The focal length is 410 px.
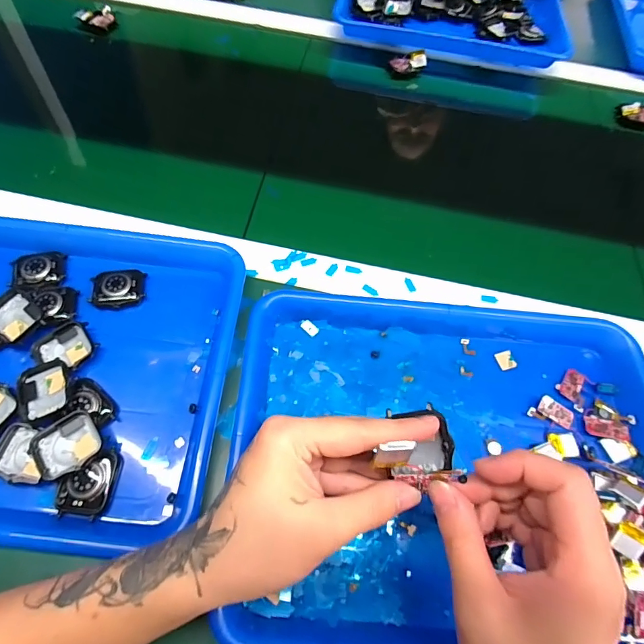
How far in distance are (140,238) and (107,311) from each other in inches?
2.88

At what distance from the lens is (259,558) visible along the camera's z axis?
198 mm

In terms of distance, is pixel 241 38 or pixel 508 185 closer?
pixel 241 38

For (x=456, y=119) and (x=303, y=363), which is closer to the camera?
(x=303, y=363)

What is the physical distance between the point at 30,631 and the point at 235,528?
0.110 m

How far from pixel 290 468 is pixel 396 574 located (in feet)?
0.476

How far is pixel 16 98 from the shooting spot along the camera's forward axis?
0.711 m

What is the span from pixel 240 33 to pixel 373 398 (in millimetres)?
568

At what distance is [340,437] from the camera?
213mm

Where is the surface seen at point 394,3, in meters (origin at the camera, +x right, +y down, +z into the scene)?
(0.103, -0.465, 0.584)

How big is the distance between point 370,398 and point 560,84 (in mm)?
564

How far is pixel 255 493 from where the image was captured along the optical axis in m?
0.204

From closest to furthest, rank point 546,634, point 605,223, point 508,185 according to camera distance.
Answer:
1. point 546,634
2. point 605,223
3. point 508,185

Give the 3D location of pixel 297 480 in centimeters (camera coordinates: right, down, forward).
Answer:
(-1.3, 7.9, 20.8)

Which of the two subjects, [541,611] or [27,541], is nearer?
[541,611]

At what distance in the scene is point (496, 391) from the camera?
35.5 cm

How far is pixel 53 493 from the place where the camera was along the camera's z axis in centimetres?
28.2

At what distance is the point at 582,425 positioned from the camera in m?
0.347

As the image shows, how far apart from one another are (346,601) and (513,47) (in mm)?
673

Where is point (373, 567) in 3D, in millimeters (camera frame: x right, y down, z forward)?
(34, 167, 289)

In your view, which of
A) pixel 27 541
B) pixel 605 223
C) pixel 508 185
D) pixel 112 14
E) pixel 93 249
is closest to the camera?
pixel 27 541

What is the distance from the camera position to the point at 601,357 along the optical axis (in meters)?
0.375

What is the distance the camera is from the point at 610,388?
0.363 m
